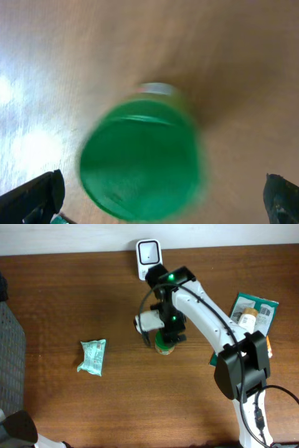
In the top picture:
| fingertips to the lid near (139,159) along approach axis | 0.9 cm |
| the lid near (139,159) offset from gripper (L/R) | left 1.0 cm |
